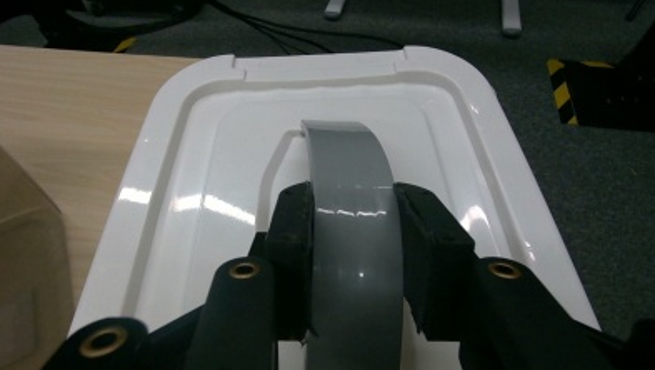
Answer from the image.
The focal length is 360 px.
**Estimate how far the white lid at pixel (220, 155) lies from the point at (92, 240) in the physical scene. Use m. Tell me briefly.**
Close to 0.165 m.

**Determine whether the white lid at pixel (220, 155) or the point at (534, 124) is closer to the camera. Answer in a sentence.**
The white lid at pixel (220, 155) is closest.

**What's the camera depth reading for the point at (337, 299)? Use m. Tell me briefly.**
About 0.087 m.

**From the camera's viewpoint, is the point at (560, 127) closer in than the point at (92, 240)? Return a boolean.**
False

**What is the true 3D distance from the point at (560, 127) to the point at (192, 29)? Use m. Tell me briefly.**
Around 1.515 m, point to point.

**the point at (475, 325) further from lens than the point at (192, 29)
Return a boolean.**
False

